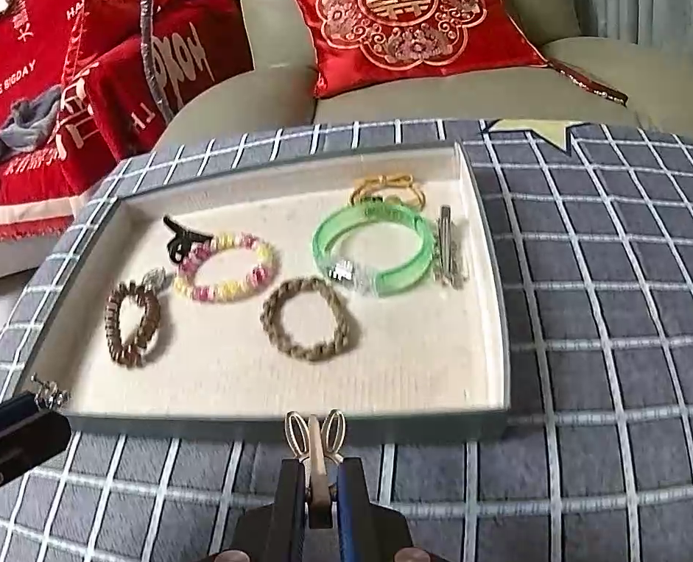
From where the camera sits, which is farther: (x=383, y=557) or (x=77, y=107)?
(x=77, y=107)

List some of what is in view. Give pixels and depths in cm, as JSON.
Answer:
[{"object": "red-covered sofa", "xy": [34, 79], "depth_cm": 125.3}, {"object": "silver clip", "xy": [451, 256], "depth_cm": 26.9}, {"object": "beige rabbit-ear hair clip", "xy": [318, 447], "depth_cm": 12.5}, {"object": "grey checked cloth", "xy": [660, 337], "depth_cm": 21.2}]

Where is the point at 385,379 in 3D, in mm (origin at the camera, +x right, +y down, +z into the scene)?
(20, 49, 226)

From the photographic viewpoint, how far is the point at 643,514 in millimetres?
152

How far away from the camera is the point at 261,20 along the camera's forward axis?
924mm

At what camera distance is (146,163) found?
47.5cm

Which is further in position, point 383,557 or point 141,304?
point 141,304

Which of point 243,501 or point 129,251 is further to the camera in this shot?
point 129,251

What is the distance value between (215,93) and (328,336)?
64.3 centimetres

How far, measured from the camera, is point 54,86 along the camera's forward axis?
1110mm

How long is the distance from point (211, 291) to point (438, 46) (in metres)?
0.647

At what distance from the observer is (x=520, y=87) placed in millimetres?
621

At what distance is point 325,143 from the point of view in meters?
0.414

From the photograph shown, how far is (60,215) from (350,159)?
0.939m

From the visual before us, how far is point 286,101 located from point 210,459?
65.1 centimetres

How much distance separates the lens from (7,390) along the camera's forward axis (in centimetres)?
28.6

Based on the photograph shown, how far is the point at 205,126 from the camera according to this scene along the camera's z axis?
631mm

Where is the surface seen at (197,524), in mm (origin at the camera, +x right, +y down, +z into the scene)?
(-73, 117, 189)
